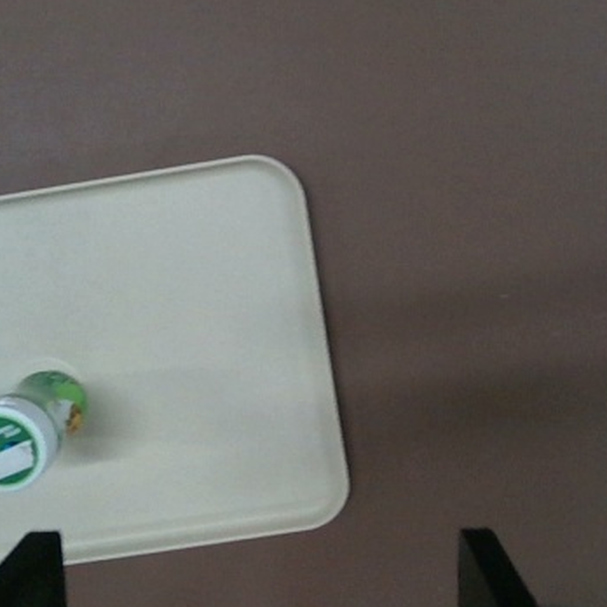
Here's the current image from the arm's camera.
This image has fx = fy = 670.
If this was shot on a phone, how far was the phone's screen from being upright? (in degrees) around 80°
